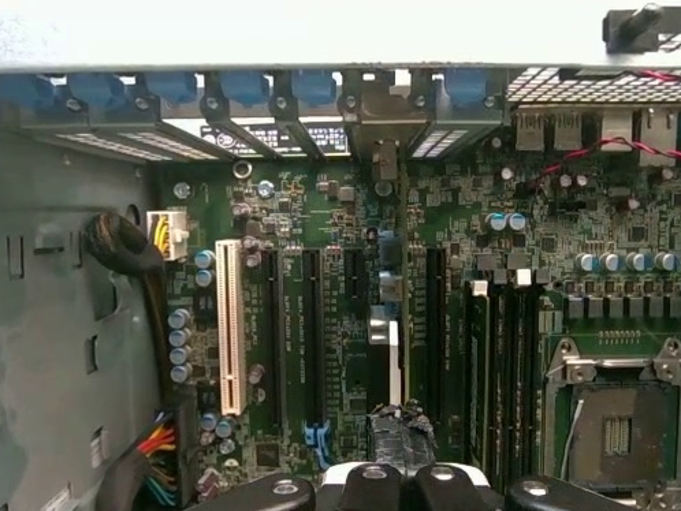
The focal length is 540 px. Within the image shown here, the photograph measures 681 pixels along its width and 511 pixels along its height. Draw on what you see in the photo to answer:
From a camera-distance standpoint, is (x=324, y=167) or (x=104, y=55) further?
(x=324, y=167)

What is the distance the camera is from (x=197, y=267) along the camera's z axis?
0.896ft

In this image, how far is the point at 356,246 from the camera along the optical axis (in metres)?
0.271

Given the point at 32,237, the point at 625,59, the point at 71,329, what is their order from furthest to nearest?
the point at 71,329, the point at 32,237, the point at 625,59

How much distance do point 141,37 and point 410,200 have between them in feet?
0.554

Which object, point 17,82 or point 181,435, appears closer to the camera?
point 17,82

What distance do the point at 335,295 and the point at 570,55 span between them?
17.8cm

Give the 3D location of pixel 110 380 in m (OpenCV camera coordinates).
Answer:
(-0.098, 0.054, 0.234)

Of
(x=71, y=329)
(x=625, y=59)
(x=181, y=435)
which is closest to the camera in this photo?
(x=625, y=59)

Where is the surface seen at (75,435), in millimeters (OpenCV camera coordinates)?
(-100, 68, 207)

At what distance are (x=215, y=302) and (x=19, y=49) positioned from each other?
167 mm

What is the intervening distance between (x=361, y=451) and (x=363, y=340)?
5.9 cm

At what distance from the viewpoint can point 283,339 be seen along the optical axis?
10.78 inches

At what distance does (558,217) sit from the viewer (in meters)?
0.265

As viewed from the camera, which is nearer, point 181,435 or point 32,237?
point 32,237

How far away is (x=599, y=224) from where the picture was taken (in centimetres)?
26.4

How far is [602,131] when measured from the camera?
9.20 inches

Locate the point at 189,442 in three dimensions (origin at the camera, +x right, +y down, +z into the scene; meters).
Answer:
(-0.074, 0.092, 0.267)

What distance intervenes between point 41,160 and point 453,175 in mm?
176

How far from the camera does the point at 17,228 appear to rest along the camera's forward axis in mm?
176

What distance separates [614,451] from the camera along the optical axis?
270mm

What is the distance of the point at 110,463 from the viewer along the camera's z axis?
0.762 feet

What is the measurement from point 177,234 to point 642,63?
0.668 feet
